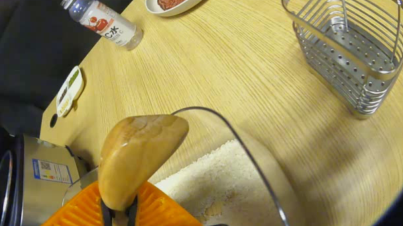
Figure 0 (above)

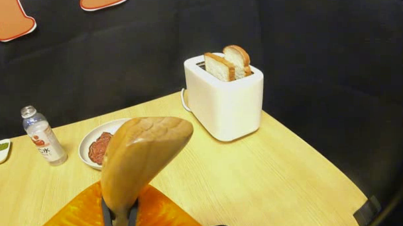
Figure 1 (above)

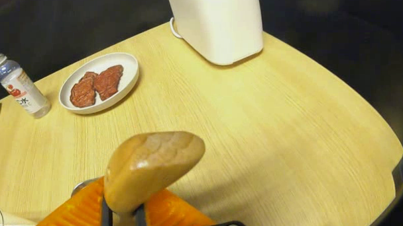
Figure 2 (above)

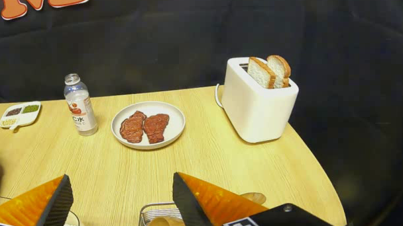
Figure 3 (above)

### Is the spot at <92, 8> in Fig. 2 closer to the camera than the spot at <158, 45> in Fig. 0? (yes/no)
No

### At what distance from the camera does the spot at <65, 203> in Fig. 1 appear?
35.1 centimetres

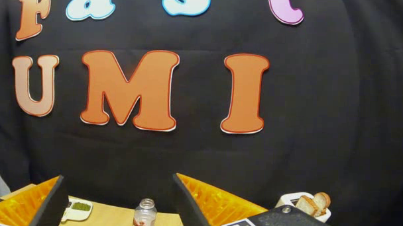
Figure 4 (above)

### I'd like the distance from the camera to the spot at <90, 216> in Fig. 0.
8.5 centimetres

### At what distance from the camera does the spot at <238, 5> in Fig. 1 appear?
72.3 centimetres

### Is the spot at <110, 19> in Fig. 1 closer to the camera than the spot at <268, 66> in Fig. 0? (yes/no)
No

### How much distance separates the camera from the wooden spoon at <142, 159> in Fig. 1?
8.5 centimetres

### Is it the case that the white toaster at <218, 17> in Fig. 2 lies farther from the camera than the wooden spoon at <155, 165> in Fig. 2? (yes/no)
Yes

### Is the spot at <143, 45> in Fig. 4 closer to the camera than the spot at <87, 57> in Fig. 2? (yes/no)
No

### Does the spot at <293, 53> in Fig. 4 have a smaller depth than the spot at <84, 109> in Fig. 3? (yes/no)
No

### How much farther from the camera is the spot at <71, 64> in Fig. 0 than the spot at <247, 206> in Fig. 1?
30.1 centimetres

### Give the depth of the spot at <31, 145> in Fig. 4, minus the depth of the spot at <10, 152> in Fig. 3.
30.5 centimetres

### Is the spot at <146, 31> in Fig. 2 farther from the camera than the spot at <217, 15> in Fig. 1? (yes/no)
No

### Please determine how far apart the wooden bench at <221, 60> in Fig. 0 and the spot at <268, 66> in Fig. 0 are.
7.3 centimetres

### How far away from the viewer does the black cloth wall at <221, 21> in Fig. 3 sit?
68.5 centimetres

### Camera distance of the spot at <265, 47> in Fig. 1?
81.0 centimetres

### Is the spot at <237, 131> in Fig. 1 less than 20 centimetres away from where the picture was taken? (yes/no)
No

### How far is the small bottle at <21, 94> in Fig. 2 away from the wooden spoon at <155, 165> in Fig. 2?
45.1 centimetres

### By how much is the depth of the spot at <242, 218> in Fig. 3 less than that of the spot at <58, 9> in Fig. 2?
34.5 centimetres

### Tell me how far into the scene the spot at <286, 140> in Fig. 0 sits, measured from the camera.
20.8 centimetres

